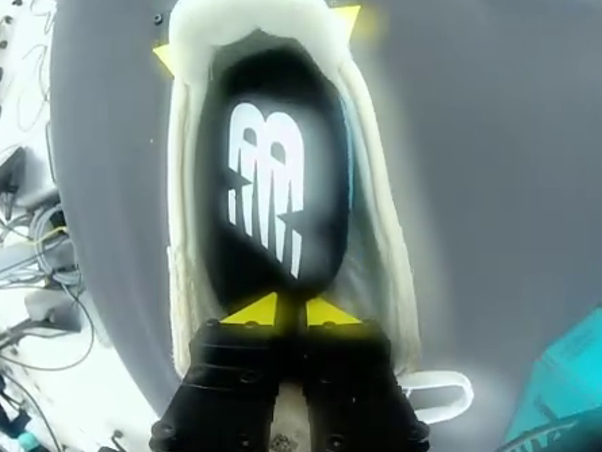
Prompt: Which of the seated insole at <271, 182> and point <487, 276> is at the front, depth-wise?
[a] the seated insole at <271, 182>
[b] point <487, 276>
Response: a

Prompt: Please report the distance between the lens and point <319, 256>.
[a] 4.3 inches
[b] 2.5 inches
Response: a

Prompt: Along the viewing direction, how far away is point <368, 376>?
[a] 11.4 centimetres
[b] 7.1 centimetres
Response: b

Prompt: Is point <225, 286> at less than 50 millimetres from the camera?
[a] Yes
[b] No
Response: b

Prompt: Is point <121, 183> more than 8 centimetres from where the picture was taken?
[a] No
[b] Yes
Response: b

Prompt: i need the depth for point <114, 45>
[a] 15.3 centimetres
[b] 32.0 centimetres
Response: a

